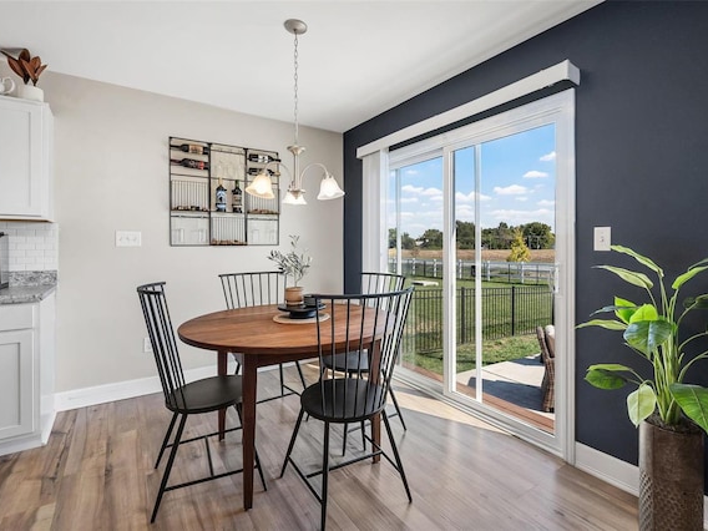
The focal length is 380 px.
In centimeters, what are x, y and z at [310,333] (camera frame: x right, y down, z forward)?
(-22, 35, 193)

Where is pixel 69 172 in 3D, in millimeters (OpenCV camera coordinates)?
(-2181, -712, 2936)

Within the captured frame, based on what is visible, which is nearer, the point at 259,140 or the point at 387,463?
the point at 387,463

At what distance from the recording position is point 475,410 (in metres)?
2.79

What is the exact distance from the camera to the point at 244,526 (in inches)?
66.0

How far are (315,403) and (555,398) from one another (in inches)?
57.2

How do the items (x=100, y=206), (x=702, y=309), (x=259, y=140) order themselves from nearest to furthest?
(x=702, y=309)
(x=100, y=206)
(x=259, y=140)

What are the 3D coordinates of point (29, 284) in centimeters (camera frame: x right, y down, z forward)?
(-236, 14, 279)

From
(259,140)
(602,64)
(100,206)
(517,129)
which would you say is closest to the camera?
(602,64)

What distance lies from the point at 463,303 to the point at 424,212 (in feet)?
2.96

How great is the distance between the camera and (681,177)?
172 cm

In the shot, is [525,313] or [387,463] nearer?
[387,463]

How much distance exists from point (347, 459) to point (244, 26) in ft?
8.71

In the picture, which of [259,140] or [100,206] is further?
[259,140]

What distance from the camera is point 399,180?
364 cm

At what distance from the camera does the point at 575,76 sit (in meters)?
2.07

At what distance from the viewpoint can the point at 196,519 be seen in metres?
1.72

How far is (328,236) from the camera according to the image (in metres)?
4.24

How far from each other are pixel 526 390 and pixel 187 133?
350 cm

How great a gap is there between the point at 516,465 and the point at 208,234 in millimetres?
3003

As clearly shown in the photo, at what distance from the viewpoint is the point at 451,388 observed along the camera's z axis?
9.90 ft

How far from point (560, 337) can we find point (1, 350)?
10.6 ft

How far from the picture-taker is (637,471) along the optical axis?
1854mm
